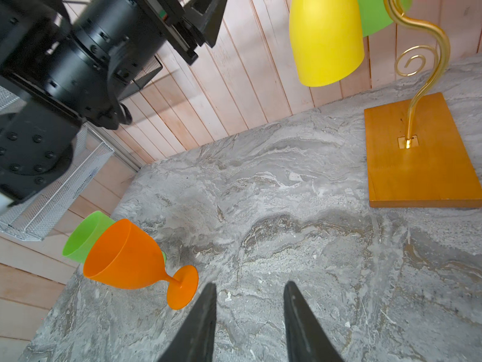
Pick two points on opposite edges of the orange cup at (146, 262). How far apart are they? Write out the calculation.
True size ≈ 18.1 cm
Opposite edges: (94, 244), (198, 281)
Size in pixels = √((198 - 94)² + (281 - 244)²) = 110 px
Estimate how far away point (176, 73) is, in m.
0.580
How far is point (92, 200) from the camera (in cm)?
75.3
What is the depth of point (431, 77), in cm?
25.4
